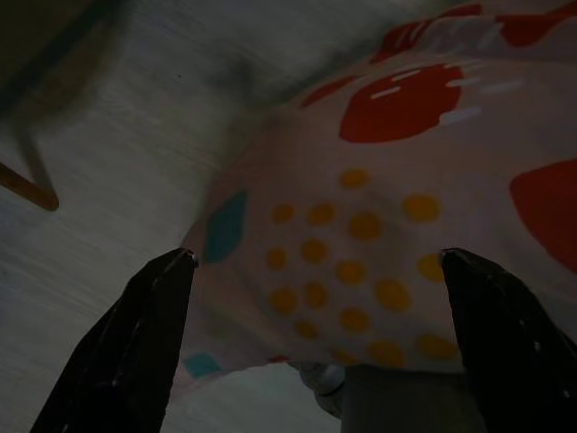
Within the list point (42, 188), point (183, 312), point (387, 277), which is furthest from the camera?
point (42, 188)

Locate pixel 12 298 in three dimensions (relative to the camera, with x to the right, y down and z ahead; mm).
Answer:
(-370, 110, 552)

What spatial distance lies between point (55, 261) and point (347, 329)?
0.520 m

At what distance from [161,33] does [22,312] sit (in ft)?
1.402

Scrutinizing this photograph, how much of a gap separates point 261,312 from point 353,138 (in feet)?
0.307

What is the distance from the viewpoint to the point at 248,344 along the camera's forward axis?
212 millimetres

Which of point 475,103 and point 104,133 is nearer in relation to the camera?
point 475,103

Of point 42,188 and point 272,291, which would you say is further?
point 42,188

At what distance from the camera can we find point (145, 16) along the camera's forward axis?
579mm

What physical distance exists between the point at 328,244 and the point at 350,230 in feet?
0.037

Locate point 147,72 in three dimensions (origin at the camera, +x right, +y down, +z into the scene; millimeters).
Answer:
(-197, -201, 578)

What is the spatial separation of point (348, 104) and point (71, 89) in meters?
0.494

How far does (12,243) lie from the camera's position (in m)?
0.552

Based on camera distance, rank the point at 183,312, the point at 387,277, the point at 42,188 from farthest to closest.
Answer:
1. the point at 42,188
2. the point at 387,277
3. the point at 183,312

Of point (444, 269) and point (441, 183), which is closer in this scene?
point (444, 269)

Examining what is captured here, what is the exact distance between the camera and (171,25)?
1.913 ft

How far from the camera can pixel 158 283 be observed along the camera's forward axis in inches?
3.43

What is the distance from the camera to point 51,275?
0.561m

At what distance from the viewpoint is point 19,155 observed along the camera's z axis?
55.1 cm

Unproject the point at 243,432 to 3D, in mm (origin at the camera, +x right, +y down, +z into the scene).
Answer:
(-71, 337, 641)

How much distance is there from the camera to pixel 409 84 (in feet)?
0.660

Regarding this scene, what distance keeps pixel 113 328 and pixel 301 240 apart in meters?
0.114

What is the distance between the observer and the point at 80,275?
56.7 centimetres
